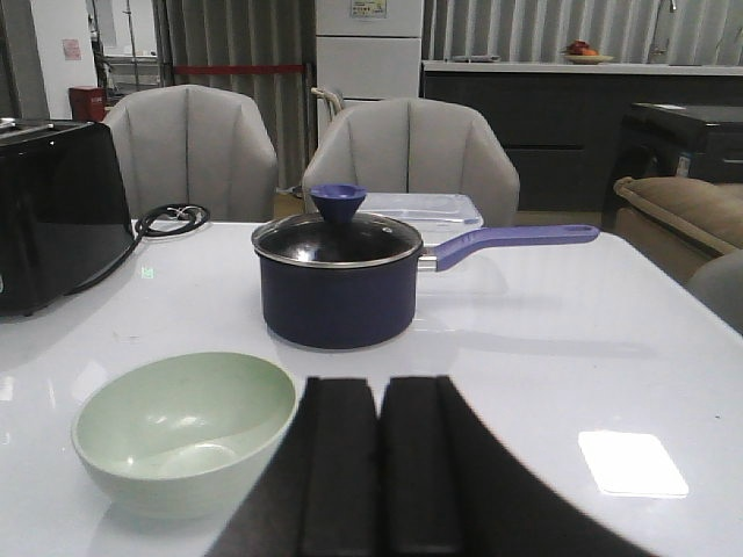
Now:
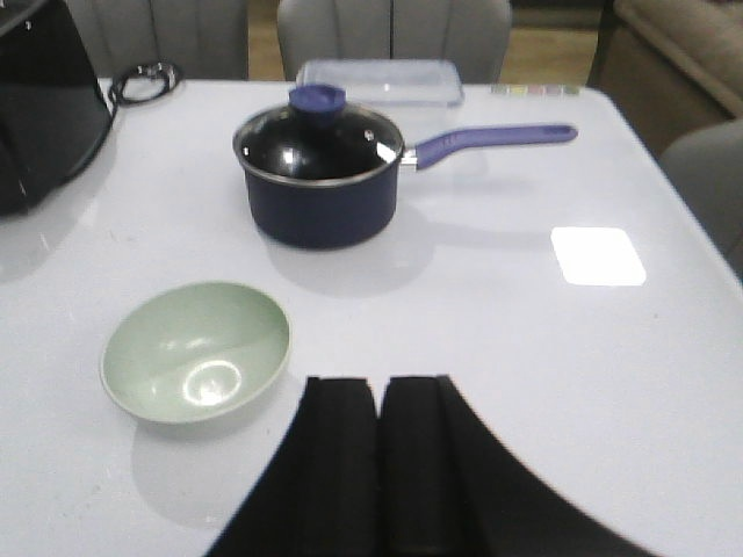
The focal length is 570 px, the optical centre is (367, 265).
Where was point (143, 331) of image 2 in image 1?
[129, 406]
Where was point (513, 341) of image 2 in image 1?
[557, 435]
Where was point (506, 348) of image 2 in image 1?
[550, 441]
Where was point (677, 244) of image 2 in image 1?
[725, 349]
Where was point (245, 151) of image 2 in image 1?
[263, 241]
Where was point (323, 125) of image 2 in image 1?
[341, 220]
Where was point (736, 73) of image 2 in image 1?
out of view
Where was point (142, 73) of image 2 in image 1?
[171, 212]
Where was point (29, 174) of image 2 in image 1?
[42, 272]
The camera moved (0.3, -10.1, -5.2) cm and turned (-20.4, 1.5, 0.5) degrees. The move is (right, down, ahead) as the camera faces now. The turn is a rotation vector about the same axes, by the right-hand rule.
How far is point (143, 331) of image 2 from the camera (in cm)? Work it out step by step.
In image 1: (129, 406)
Lens distortion: small
With the camera's turn undone = (129, 406) rotated by (20.4, -1.5, -0.5) degrees = (117, 203)
Disparity in y = 203 − 331 = -128 px
Pixels from centre = 203 − 265 = -62 px
Depth = (focal length × move down − pixels from centre × move ahead) ÷ disparity = (570 × (-10.1) − (-62) × (-5.2)) ÷ (-128) = (-5757 − 322.4) ÷ (-128) = -6079.4 ÷ (-128) = 47.5 cm
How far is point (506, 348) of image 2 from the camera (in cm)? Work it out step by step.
In image 1: (550, 441)
Lens distortion: small
With the camera's turn undone = (550, 441) rotated by (20.4, -1.5, -0.5) degrees = (527, 231)
Disparity in y = 231 − 348 = -117 px
Pixels from centre = 231 − 265 = -34 px
Depth = (focal length × move down − pixels from centre × move ahead) ÷ disparity = (570 × (-10.1) − (-34) × (-5.2)) ÷ (-117) = (-5757 − 176.8) ÷ (-117) = -5933.8 ÷ (-117) = 50.7 cm
